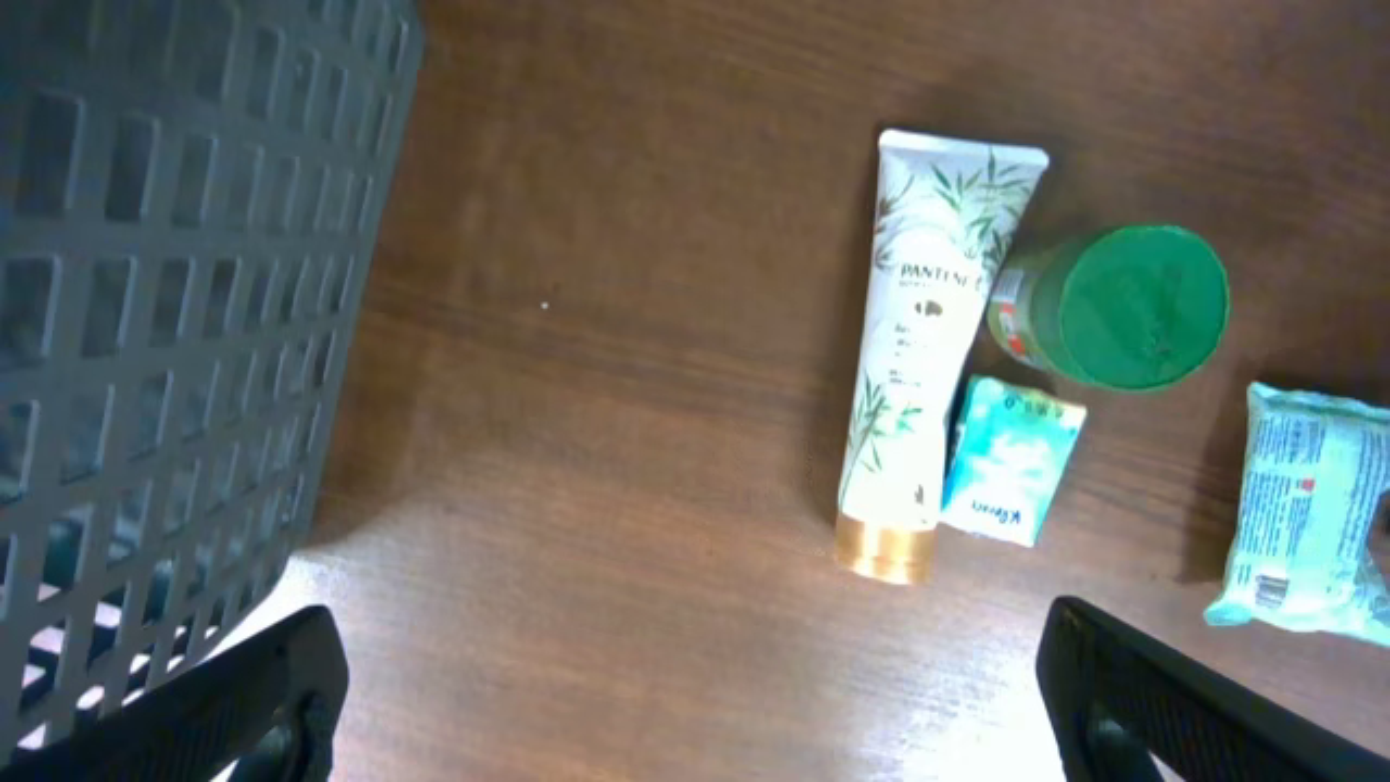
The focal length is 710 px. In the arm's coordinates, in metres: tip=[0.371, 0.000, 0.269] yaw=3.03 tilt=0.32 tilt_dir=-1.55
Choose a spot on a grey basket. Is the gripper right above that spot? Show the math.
Grey basket: at (205, 111)
Where the gripper would land: (720, 386)
Gap right in the picture: about -0.143 m
Gap up in the picture: about 0.098 m
Picture right, in the arm's axes = (cos(yaw), sin(yaw)) = (cos(3.03), sin(3.03)) = (-0.994, 0.111)
Picture up, in the arm's axes = (-sin(yaw), cos(yaw)) = (-0.111, -0.994)
Move = gap right * picture right + gap up * picture up = -0.143 * (-0.994, 0.111) + 0.098 * (-0.111, -0.994) = (0.131, -0.113) m
New position = tip + move = (0.371, 0.000) + (0.131, -0.113) = (0.502, -0.113) m
Length of the move = sqrt(0.131^2 + (-0.113)^2) = 0.173 m
Lined up (within 0.02 m)? 0.173 >= 0.02, so no
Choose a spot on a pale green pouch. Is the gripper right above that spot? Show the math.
Pale green pouch: at (1021, 426)
Where the gripper would land: (720, 386)
Gap right in the picture: about 0.144 m
Gap up in the picture: about -0.014 m
Picture right, in the arm's axes = (cos(yaw), sin(yaw)) = (cos(3.03), sin(3.03)) = (-0.994, 0.111)
Picture up, in the arm's axes = (-sin(yaw), cos(yaw)) = (-0.111, -0.994)
Move = gap right * picture right + gap up * picture up = 0.144 * (-0.994, 0.111) + (-0.014) * (-0.111, -0.994) = (-0.142, 0.030) m
New position = tip + move = (0.371, 0.000) + (-0.142, 0.030) = (0.229, 0.030) m
Length of the move = sqrt((-0.142)^2 + 0.030^2) = 0.145 m
Lined up (within 0.02 m)? 0.145 >= 0.02, so no
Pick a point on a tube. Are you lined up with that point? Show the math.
Tube: at (958, 185)
Where the gripper would land: (720, 386)
Gap right in the picture: about 0.111 m
Gap up in the picture: about 0.099 m
Picture right, in the arm's axes = (cos(yaw), sin(yaw)) = (cos(3.03), sin(3.03)) = (-0.994, 0.111)
Picture up, in the arm's axes = (-sin(yaw), cos(yaw)) = (-0.111, -0.994)
Move = gap right * picture right + gap up * picture up = 0.111 * (-0.994, 0.111) + 0.099 * (-0.111, -0.994) = (-0.121, -0.086) m
New position = tip + move = (0.371, 0.000) + (-0.121, -0.086) = (0.250, -0.086) m
Length of the move = sqrt((-0.121)^2 + (-0.086)^2) = 0.148 m
Lined up (within 0.02 m)? 0.148 >= 0.02, so no
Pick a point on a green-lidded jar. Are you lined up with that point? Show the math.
Green-lidded jar: at (1108, 313)
Where the gripper would land: (720, 386)
Gap right in the picture: about 0.153 m
Gap up in the picture: about 0.041 m
Picture right, in the arm's axes = (cos(yaw), sin(yaw)) = (cos(3.03), sin(3.03)) = (-0.994, 0.111)
Picture up, in the arm's axes = (-sin(yaw), cos(yaw)) = (-0.111, -0.994)
Move = gap right * picture right + gap up * picture up = 0.153 * (-0.994, 0.111) + 0.041 * (-0.111, -0.994) = (-0.157, -0.024) m
New position = tip + move = (0.371, 0.000) + (-0.157, -0.024) = (0.214, -0.024) m
Length of the move = sqrt((-0.157)^2 + (-0.024)^2) = 0.159 m
Lined up (within 0.02 m)? 0.159 >= 0.02, so no
